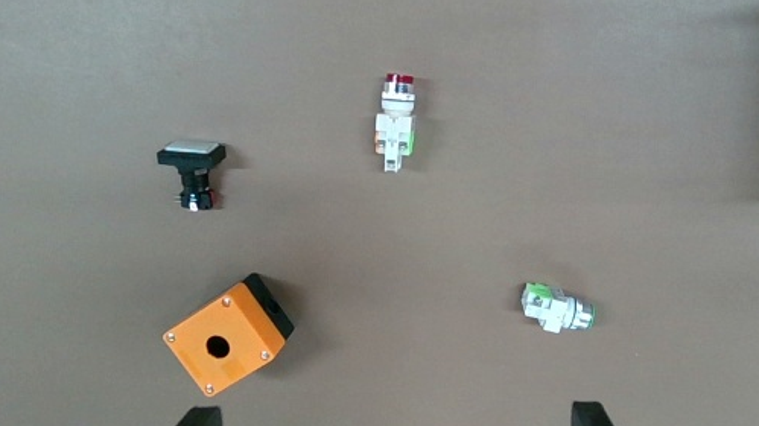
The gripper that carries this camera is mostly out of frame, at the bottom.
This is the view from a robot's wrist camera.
At what distance from the camera does the orange box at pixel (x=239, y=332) appear? Reply in plain English.
=> Seen from the camera, the orange box lies at a depth of 51.6 cm.
In this wrist-cam shot, is the orange box on the left or the right side of the fingers? Reply in plain English.
=> With the gripper as reference, the orange box sits to the left.
